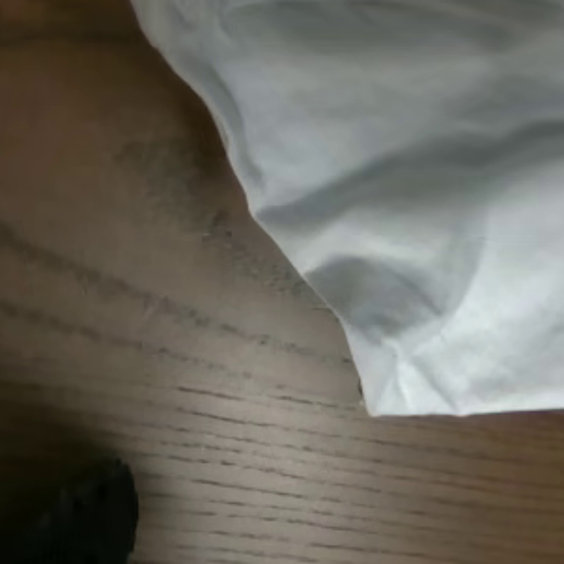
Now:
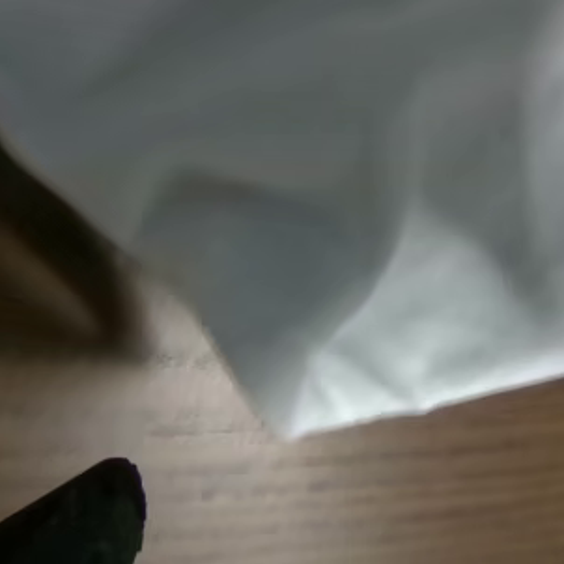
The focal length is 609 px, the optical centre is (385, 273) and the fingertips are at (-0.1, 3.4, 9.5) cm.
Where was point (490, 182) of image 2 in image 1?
[525, 273]
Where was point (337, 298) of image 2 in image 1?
[419, 330]
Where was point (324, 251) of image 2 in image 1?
[416, 300]
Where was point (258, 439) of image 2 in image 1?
[348, 416]
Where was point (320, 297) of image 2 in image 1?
[409, 328]
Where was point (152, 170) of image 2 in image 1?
[328, 237]
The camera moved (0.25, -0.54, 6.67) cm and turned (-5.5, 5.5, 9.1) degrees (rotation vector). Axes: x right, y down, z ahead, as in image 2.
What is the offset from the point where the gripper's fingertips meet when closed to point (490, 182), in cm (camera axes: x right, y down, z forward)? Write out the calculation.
Match in image 1: (525, 273)
Lens distortion: small
Corrected for the turn = (525, 273) rotated by (5.5, -5.5, -9.1) degrees = (459, 198)
Parallax in x = 459 − 490 = -31 px
Pixels from centre = 459 − 385 = 74 px
Depth = (focal length × move right − pixels from centre × move ahead) ÷ parallax = (609 × 0.25 − 74 × 6.67) ÷ (-31) = (152.25 − 493.58) ÷ (-31) = -341.33 ÷ (-31) = 11.0 cm
Right of the camera = (x − centre x) × depth ÷ focal length = (490 − 385) × 11.0 ÷ 609 = 1.9 cm
Down from the camera = (y − centre y) × depth ÷ focal length = (182 − 273) × 11.0 ÷ 609 = -1.6 cm
Offset = (right, down, depth) − fingertips = (1.9, -1.6, 11.0) − (-0.1, 3.4, 9.5) = (2.0, -5.0, 1.5) cm
Between the fingers? no
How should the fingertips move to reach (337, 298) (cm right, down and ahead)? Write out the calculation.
Match in image 1: (419, 330)
Lens distortion: small
Corrected for the turn = (419, 330) rotated by (5.5, -5.5, -9.1) degrees = (365, 270)
Parallax in x = 365 − 337 = 28 px
Pixels from centre = 365 − 385 = -20 px
Depth = (focal length × move right − pixels from centre × move ahead) ÷ parallax = (609 × 0.25 − (-20) × 6.67) ÷ 28 = (152.25 − (-133.4)) ÷ 28 = 285.65 ÷ 28 = 10.2 cm
Right of the camera = (x − centre x) × depth ÷ focal length = (337 − 385) × 10.2 ÷ 609 = -0.8 cm
Down from the camera = (y − centre y) × depth ÷ focal length = (298 − 273) × 10.2 ÷ 609 = 0.4 cm
Offset = (right, down, depth) − fingertips = (-0.8, 0.4, 10.2) − (-0.1, 3.4, 9.5) = (-0.7, -3.0, 0.7) cm
Between the fingers? no
